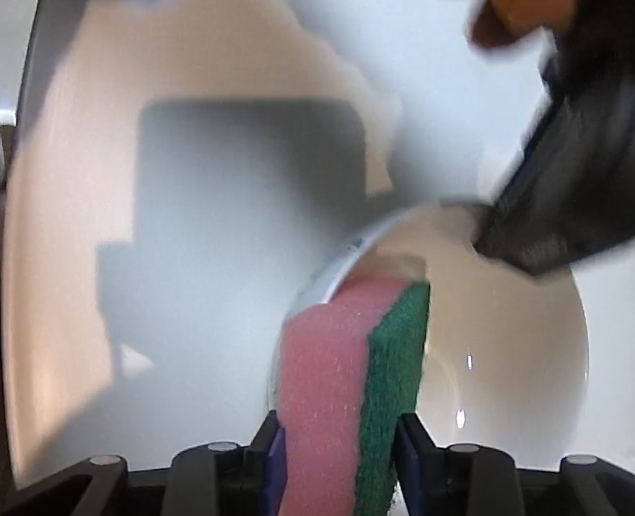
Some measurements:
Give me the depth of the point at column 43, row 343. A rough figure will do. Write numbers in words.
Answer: one hundred ninety-one millimetres
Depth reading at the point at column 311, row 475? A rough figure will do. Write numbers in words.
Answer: one hundred eighteen millimetres
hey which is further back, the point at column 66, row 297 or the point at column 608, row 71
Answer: the point at column 66, row 297
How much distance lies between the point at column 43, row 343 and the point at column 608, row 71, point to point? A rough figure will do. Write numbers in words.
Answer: two hundred eight millimetres
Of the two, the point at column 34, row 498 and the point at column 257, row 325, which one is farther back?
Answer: the point at column 257, row 325
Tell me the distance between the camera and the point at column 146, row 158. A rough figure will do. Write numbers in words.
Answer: two hundred twelve millimetres
